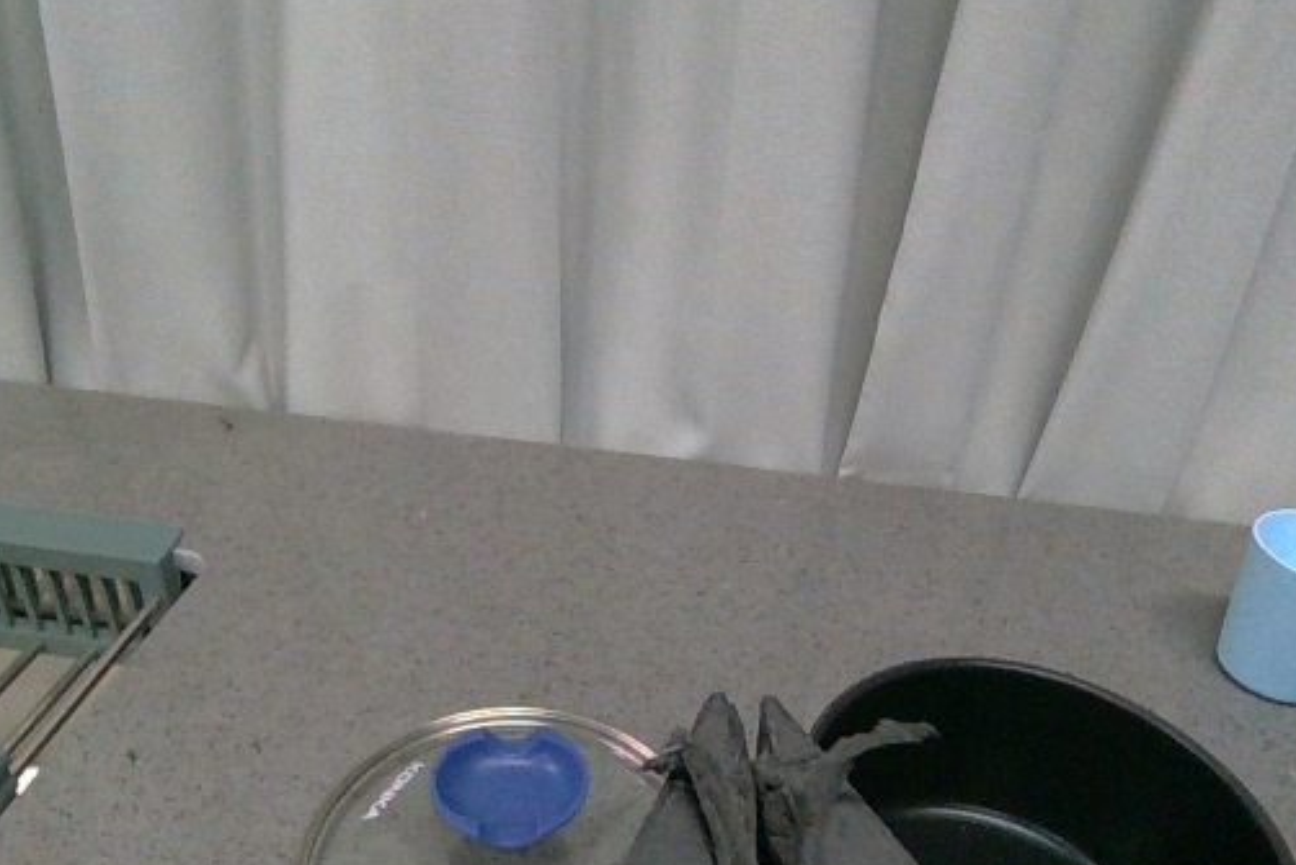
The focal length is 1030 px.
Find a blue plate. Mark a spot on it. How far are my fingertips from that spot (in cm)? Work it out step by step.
Where the fingertips would meet: pixel (737, 730), depth ~ 10.2 cm
Blue plate: pixel (507, 791), depth ~ 40.3 cm
Forward = object depth - fingertip depth = 40.3 - 10.2 = 30.1 cm
Right of the fingertips ~ -6.0 cm
Down from the fingertips ~ 7.9 cm
Total distance = sqrt(forward**2 + right**2 + down**2) = sqrt(30.1**2 + (-6.0)**2 + 7.9**2) = 31.7 cm
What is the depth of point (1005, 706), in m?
0.429
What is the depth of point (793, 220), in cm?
62.4
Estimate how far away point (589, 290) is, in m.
0.685
